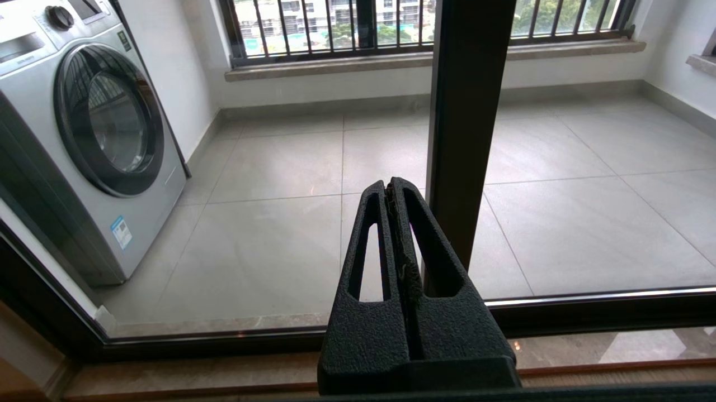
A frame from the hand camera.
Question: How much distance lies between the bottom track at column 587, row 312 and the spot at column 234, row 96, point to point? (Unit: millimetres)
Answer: approx. 2113 mm

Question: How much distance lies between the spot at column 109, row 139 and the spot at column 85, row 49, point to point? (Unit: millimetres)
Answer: approx. 272 mm

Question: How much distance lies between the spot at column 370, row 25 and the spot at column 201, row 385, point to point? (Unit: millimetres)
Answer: approx. 2051 mm

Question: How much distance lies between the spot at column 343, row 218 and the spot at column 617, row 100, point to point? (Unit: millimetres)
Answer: approx. 1741 mm

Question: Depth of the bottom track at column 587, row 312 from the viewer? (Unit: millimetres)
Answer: approx. 1046 mm

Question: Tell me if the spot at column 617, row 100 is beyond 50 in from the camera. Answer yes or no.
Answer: yes

